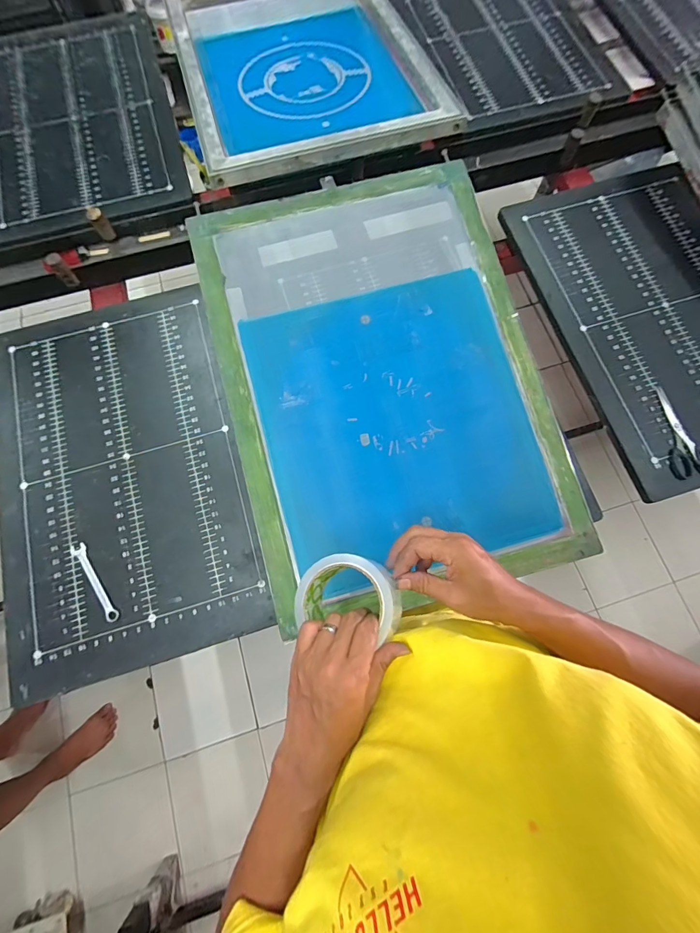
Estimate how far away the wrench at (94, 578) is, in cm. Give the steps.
Edge pixels: (76, 546), (114, 622)
True span across the line of sight ≈ 12.4 cm
Apparent span = sqrt((114 - 76)^2 + (622 - 546)^2) = 85 px
Focal length ≈ 380 px
Distance = focal length * true span / apparent span = 380 * 12.4 / 85 = 55.4 cm
